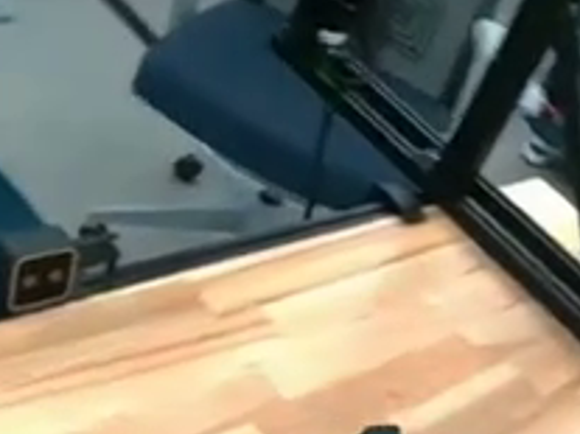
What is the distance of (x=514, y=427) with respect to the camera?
23.50 inches

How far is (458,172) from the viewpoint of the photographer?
75.6cm

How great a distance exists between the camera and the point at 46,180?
1791mm

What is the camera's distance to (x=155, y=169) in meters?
1.916

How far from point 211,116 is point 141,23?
43.70 inches

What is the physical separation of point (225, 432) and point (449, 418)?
0.153m

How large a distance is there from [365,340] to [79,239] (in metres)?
0.199

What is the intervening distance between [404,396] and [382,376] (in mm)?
20

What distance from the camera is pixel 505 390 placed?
2.042 ft

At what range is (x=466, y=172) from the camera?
29.64 inches

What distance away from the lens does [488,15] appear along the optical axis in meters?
1.388

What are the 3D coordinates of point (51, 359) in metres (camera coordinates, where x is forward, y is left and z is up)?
(0.551, 0.138, -0.085)

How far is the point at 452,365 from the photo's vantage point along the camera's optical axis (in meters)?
0.628

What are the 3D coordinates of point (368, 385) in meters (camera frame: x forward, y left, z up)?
(0.592, -0.053, -0.111)

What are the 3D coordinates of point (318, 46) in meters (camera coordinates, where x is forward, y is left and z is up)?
(0.863, -0.029, 0.156)

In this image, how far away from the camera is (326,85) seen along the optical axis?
846mm

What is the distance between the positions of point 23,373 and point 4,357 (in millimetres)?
16

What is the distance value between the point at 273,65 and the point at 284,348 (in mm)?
864
